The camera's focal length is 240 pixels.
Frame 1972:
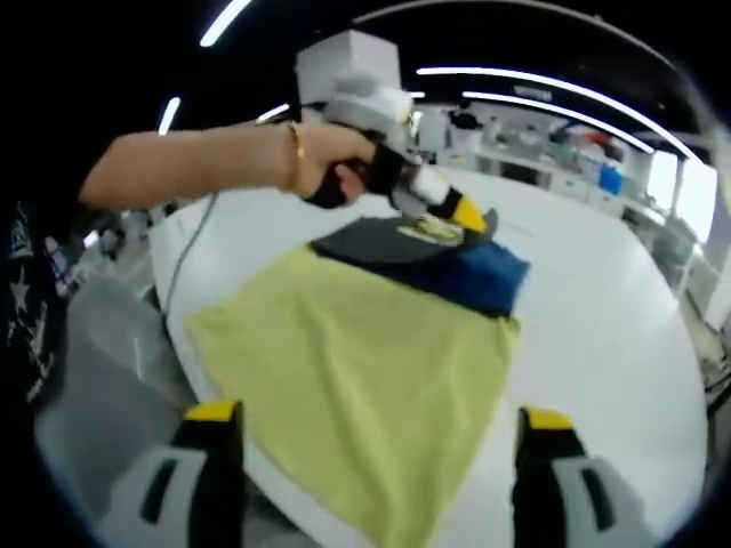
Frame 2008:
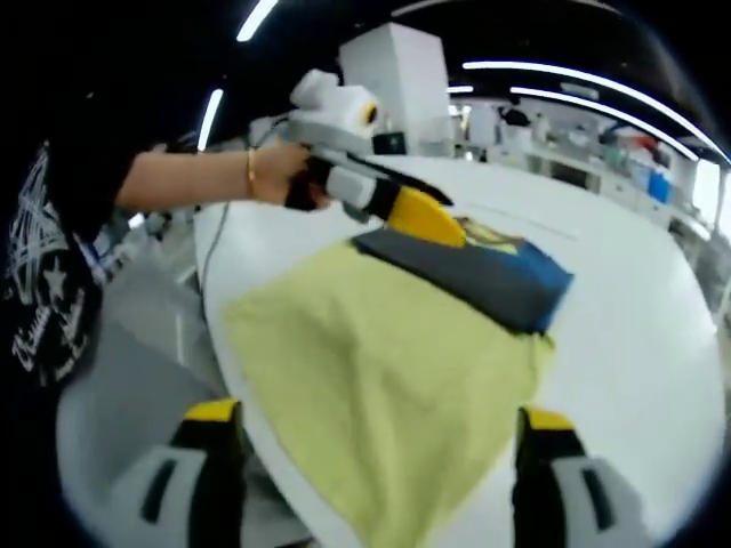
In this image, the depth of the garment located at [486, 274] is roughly 29 cm.
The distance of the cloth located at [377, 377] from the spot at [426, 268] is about 17 cm.
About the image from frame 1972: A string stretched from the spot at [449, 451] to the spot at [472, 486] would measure 3 cm.
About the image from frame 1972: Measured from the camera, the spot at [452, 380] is 19 cm away.
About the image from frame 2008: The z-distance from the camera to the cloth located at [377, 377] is 20 cm.
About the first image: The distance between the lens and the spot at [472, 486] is 12 cm.
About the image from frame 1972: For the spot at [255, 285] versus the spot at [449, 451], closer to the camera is the spot at [449, 451].
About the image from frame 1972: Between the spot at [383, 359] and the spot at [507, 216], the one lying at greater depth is the spot at [507, 216].
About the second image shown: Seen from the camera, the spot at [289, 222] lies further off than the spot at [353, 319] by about 32 cm.
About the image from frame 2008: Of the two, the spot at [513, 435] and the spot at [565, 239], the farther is the spot at [565, 239].
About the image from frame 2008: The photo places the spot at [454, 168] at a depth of 87 cm.
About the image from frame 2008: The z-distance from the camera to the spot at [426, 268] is 32 cm.
